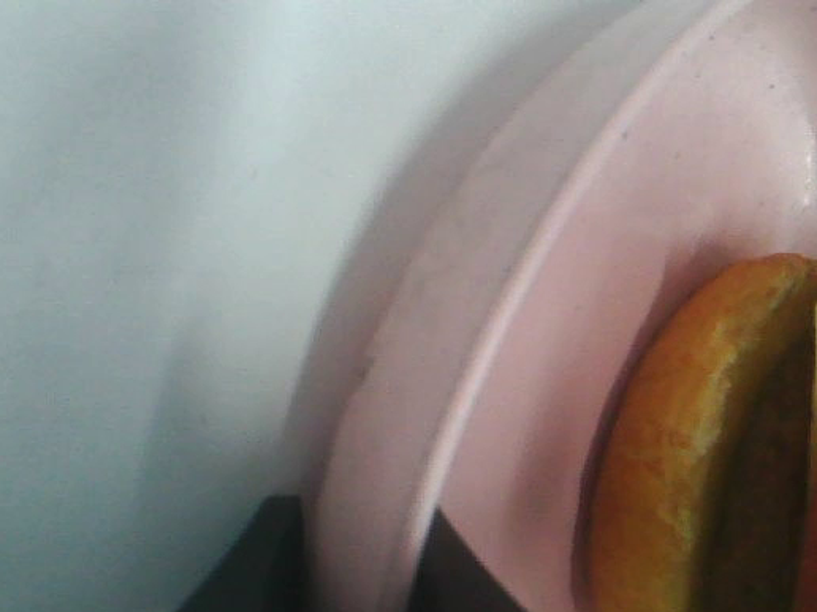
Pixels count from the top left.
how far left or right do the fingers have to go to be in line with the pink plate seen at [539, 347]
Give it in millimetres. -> My estimate is 33 millimetres to the right.
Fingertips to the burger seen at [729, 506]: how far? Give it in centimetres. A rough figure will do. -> Close to 7 centimetres.
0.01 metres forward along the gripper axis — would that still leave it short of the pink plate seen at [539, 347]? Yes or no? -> yes
